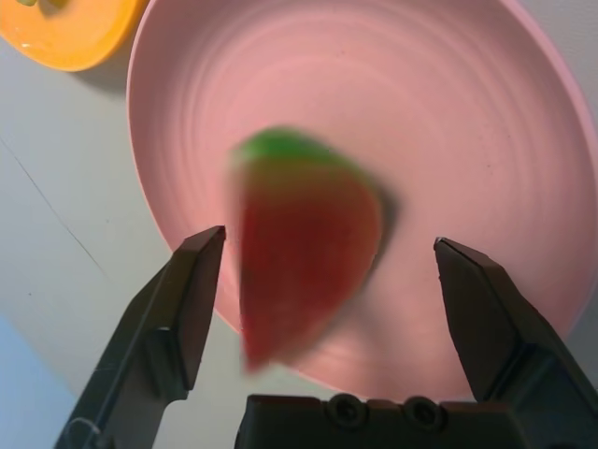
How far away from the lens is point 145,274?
28.4 centimetres

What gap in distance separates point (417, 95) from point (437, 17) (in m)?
0.023

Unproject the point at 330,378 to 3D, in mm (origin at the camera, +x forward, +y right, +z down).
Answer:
(198, 18, 82)

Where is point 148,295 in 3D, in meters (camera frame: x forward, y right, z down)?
(0.087, -0.035, 0.016)

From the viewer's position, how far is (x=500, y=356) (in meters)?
0.084

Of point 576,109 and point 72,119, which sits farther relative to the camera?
point 72,119

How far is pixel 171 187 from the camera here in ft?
0.645

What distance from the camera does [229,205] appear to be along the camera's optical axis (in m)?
0.193

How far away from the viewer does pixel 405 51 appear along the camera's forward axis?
11.7 centimetres

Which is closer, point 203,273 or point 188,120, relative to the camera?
point 203,273

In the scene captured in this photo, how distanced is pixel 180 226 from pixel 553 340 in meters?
0.178

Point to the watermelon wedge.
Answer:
(305, 266)

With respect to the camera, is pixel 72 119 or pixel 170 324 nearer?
pixel 170 324

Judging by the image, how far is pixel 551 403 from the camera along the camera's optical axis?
0.074 meters

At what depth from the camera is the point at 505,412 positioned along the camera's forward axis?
0.201ft

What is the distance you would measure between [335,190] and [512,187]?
6.0cm

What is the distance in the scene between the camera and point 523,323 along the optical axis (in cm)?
8.1

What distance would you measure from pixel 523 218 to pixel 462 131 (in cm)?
3.5
